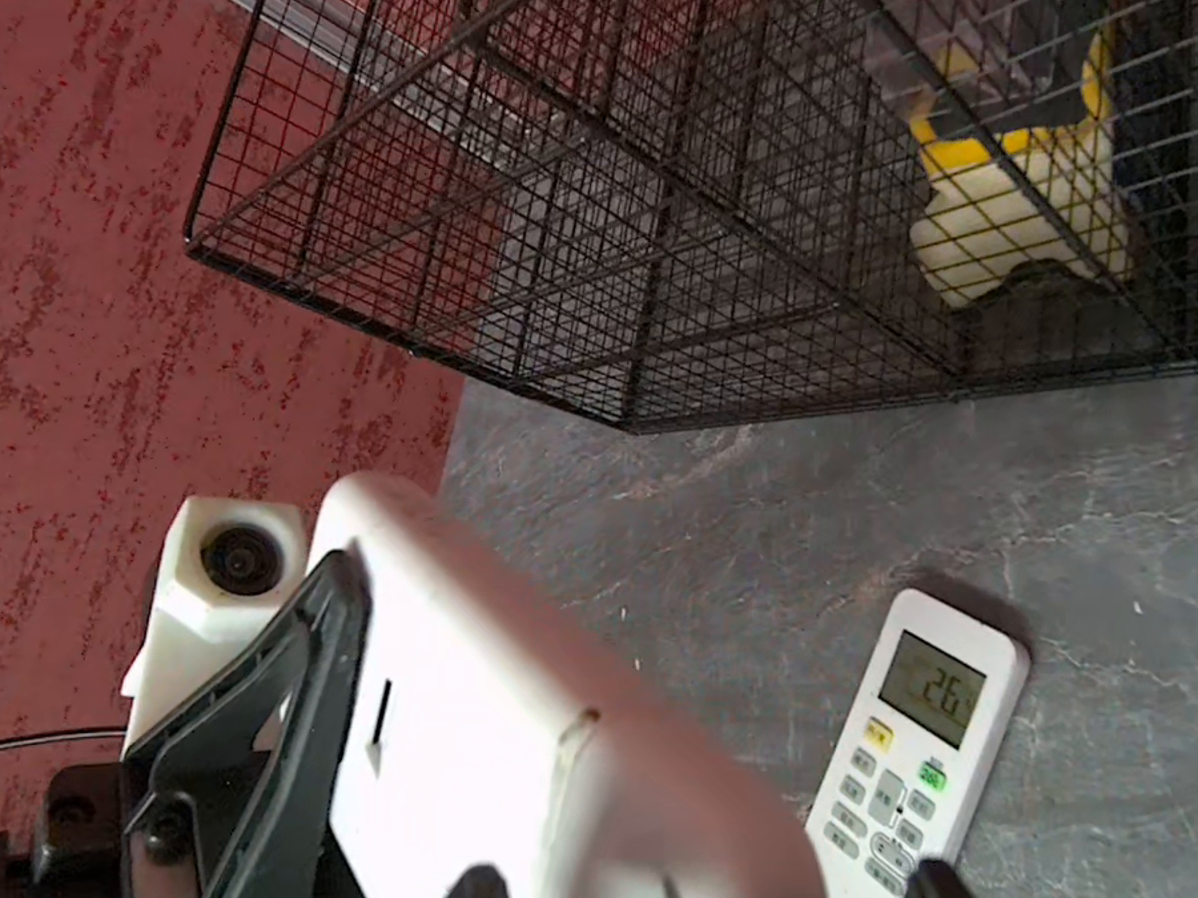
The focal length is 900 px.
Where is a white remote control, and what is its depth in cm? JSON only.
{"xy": [933, 703], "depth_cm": 32.7}
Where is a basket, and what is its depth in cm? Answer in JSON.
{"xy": [1066, 43], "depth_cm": 28.7}
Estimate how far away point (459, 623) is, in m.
0.129
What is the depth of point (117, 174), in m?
0.598
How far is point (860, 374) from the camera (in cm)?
41.8
